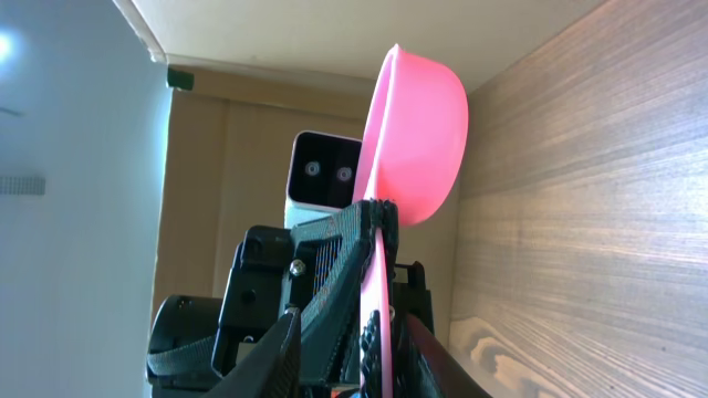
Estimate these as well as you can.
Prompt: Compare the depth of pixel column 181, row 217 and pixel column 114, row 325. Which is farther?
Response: Pixel column 114, row 325 is more distant.

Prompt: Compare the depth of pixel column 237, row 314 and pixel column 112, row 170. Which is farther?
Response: Pixel column 112, row 170 is more distant.

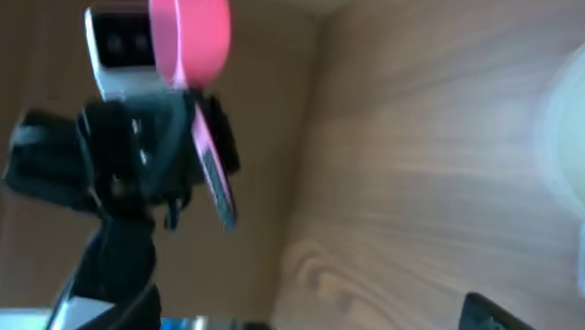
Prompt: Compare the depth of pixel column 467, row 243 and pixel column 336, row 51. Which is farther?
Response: Pixel column 336, row 51 is more distant.

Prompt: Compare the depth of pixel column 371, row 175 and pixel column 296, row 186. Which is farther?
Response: Pixel column 296, row 186 is more distant.

